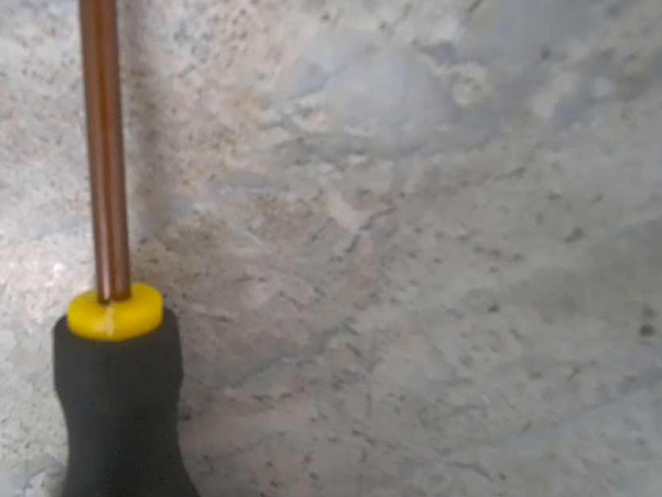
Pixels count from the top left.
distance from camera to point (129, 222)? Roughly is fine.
About 0.08 metres.
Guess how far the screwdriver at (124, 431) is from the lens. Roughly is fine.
The screwdriver at (124, 431) sits about 0.07 metres away.
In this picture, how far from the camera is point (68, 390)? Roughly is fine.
I'd estimate 0.07 metres.
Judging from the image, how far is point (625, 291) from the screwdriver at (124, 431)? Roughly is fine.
Best guess: 0.07 metres.
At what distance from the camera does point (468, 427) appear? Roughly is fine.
Close to 0.10 metres.
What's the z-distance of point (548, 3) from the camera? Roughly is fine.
Depth: 0.08 metres.
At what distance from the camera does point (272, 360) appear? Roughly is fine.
Point (272, 360) sits about 0.09 metres away.
